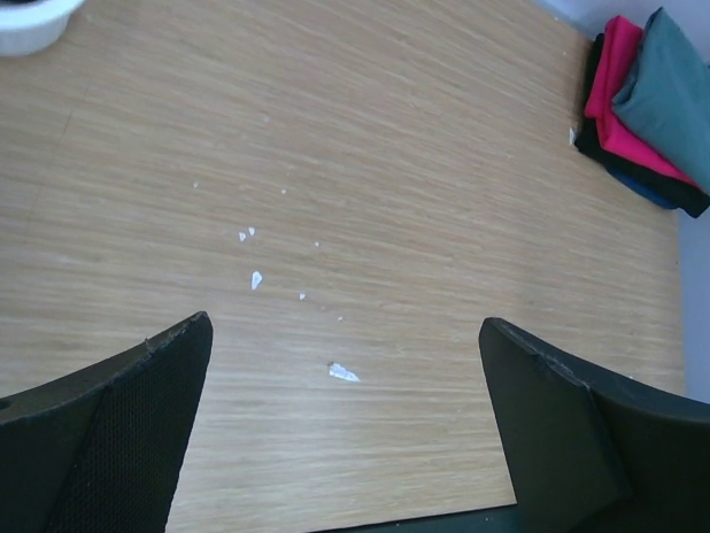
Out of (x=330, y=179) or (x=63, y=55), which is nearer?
(x=63, y=55)

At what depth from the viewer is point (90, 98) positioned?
1.188ft

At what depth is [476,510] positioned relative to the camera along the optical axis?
503 millimetres

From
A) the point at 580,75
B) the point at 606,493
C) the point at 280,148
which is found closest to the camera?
the point at 606,493

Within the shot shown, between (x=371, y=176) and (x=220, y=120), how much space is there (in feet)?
0.537

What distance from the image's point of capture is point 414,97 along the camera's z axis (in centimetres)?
52.9

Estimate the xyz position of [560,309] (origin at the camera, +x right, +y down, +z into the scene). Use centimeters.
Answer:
(28.1, 5.9, 61.2)

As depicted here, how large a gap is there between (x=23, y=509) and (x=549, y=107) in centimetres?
72.5

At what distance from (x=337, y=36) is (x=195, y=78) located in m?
0.168

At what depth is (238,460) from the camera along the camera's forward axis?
15.20 inches

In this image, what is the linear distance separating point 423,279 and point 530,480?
0.398 meters

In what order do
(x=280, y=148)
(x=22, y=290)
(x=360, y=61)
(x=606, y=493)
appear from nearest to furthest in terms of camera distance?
(x=606, y=493), (x=22, y=290), (x=280, y=148), (x=360, y=61)

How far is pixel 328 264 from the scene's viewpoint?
0.449 metres

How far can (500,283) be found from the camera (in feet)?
1.842

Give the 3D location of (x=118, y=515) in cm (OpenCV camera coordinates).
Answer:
(-4.7, 4.9, 8.9)

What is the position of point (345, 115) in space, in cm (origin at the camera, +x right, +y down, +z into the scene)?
(-1.0, -16.0, 47.9)

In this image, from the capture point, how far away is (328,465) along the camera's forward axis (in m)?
0.425

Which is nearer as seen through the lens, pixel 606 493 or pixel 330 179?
pixel 606 493

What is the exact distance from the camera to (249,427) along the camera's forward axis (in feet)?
1.293

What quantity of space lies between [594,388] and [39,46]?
0.425 m

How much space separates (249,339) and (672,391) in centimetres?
71.0

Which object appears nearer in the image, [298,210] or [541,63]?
[298,210]

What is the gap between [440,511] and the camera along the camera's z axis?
1.578 ft
